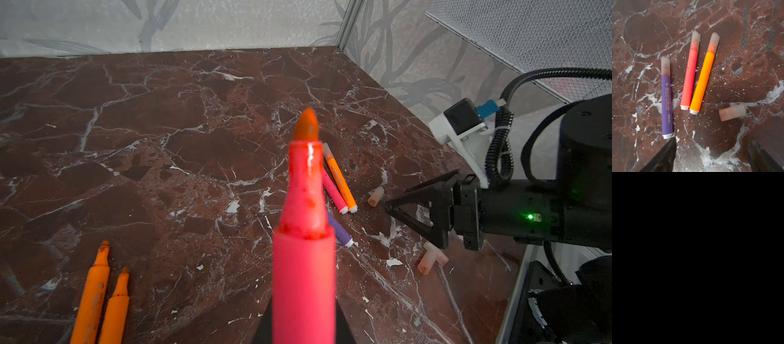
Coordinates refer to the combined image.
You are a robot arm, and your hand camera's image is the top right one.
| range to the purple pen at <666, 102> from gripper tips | 0.10 metres |
